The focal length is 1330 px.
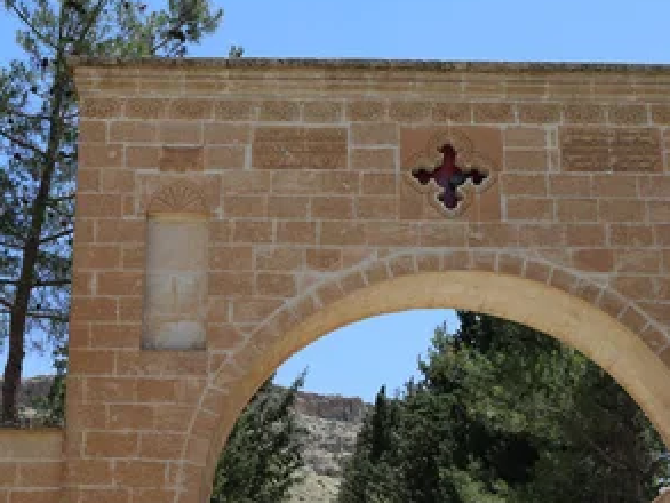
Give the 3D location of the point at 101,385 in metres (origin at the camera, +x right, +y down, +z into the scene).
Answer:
(-1.62, 0.93, 9.20)

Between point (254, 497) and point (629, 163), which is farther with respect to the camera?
point (254, 497)

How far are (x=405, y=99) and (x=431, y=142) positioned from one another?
386mm

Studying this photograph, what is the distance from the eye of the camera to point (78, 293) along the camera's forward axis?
9.37m

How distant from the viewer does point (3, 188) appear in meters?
18.4

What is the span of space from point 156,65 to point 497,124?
256 centimetres

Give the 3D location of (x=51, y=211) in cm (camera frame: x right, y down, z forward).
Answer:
(-392, -55, 1836)

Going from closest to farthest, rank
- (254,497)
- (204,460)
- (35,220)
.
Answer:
(204,460), (35,220), (254,497)

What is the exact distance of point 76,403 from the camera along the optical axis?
30.0 ft

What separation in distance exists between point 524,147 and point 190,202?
249 cm

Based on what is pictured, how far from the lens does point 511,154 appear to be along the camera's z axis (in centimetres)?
978

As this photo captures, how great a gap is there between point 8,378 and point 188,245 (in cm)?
906

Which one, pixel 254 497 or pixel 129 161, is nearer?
pixel 129 161

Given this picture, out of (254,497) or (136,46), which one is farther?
(254,497)

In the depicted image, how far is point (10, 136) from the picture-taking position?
18699 millimetres

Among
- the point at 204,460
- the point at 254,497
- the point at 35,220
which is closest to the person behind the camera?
the point at 204,460

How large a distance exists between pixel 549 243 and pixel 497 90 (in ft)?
4.05

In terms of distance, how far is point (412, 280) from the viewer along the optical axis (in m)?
9.60

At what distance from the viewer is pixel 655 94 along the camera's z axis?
989 centimetres

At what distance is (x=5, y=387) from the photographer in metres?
17.7

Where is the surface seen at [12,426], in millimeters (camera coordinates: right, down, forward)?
(-2227, 1208, 9127)

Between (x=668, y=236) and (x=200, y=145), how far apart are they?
3481 millimetres

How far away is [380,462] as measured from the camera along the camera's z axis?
126 feet
